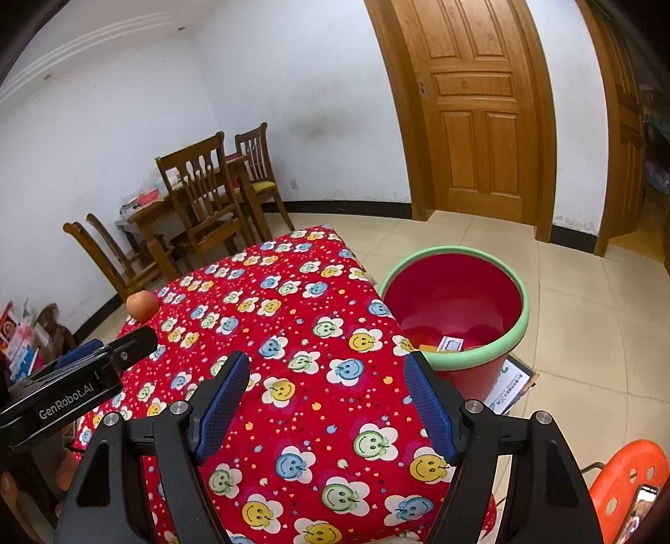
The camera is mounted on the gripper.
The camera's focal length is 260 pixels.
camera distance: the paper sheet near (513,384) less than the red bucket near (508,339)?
No.
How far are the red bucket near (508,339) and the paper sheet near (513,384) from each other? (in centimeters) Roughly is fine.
About 28 centimeters.
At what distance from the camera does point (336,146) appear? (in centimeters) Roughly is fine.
About 176 centimeters.
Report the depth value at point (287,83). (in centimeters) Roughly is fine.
About 158 centimeters.
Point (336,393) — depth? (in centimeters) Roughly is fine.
About 24 centimeters.
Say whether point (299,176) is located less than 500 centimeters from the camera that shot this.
Yes.
